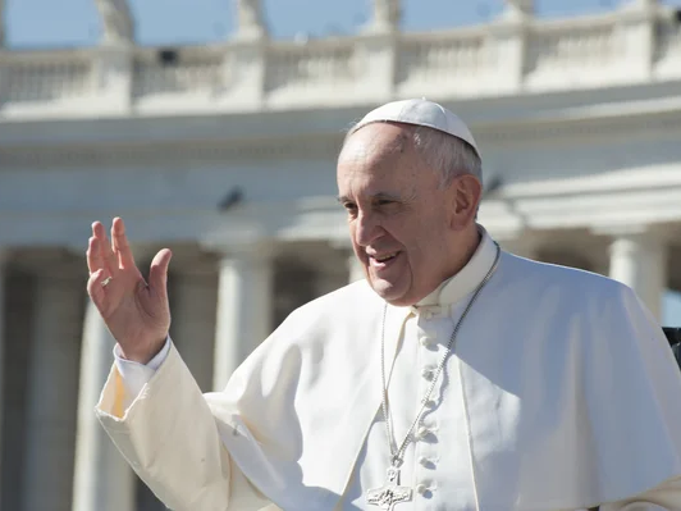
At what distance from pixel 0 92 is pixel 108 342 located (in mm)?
7920

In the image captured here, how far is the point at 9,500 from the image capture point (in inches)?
2260

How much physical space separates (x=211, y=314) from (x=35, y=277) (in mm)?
5168

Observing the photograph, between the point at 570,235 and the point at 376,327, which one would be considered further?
the point at 570,235

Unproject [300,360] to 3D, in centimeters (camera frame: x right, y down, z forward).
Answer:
(-21, 54, 1039)

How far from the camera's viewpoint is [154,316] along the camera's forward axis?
9.69 m

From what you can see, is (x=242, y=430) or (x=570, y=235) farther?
(x=570, y=235)

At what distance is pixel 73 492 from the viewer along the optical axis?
178 feet

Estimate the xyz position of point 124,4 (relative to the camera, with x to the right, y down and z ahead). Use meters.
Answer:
(-5.64, -6.56, 53.04)

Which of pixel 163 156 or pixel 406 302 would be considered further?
pixel 163 156

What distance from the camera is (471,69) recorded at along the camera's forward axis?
48.8 m

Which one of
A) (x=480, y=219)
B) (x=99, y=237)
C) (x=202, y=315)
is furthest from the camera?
(x=202, y=315)

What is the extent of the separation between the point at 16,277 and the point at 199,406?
156 feet

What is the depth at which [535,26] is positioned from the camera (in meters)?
48.1

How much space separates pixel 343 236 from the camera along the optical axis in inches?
1900

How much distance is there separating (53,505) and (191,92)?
1200 centimetres

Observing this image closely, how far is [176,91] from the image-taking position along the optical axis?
52602mm

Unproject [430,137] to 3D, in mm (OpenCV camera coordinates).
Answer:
(432, -564, 9710)

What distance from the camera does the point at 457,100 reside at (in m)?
47.2

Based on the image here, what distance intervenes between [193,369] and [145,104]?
722 centimetres

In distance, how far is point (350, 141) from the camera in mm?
9789

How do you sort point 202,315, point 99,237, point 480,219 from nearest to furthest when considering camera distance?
point 99,237
point 480,219
point 202,315

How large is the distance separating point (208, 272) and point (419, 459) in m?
45.1
